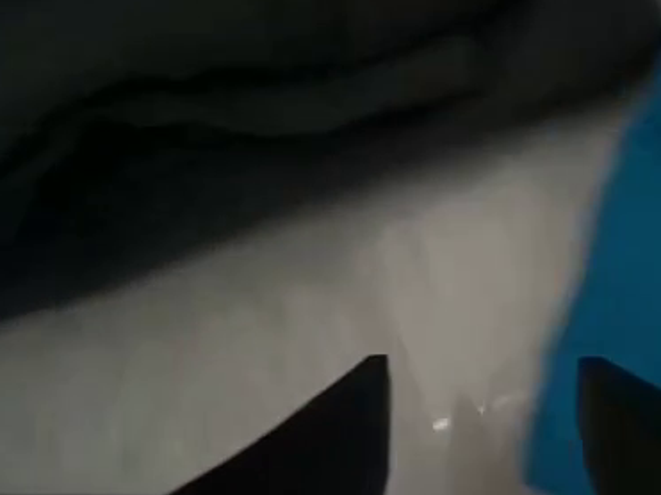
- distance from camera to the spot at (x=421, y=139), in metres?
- 0.166 m.
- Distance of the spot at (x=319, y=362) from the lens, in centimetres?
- 15.8 cm.
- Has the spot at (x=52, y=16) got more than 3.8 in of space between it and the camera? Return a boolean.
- True
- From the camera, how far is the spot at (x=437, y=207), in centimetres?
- 16.0 cm.
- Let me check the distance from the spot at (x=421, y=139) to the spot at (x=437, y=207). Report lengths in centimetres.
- 2.1 cm.
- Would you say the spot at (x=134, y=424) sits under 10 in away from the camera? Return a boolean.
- True
